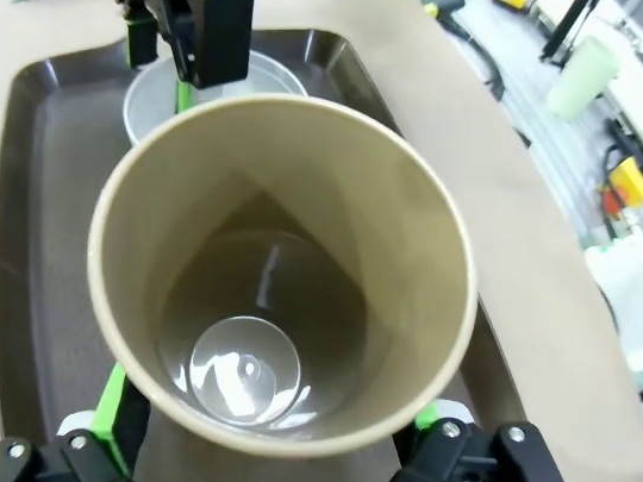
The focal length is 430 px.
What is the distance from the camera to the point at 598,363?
0.970 ft

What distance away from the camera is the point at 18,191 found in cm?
23.8

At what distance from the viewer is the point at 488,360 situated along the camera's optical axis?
0.251 meters

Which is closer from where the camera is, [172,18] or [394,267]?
[394,267]

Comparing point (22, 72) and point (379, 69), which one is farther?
point (379, 69)

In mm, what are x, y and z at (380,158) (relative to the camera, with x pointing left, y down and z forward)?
(-15, -21, 109)

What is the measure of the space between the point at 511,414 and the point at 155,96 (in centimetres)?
30.2

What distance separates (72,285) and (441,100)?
35.1cm

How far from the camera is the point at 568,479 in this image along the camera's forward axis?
24.4cm

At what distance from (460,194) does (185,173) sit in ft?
0.899

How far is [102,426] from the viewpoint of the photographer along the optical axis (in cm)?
9.0

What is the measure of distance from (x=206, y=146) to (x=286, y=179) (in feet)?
0.087

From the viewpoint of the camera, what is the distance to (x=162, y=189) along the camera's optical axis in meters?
0.106

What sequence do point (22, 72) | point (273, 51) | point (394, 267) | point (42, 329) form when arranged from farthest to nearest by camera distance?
point (273, 51) > point (22, 72) > point (42, 329) > point (394, 267)

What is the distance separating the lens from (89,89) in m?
0.300

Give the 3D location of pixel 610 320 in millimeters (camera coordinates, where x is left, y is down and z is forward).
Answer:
(-256, 69, 319)

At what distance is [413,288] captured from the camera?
0.117 metres

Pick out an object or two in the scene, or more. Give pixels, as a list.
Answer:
- tan cup (279, 281)
